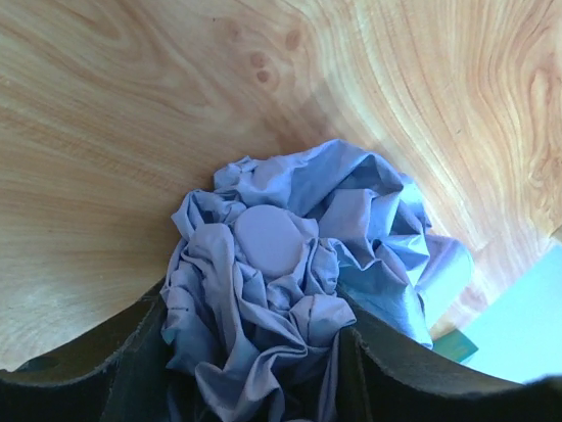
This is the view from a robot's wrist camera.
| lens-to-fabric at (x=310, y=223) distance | 11.8 centimetres. |
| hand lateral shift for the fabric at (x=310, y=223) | Right 1.7 centimetres. |
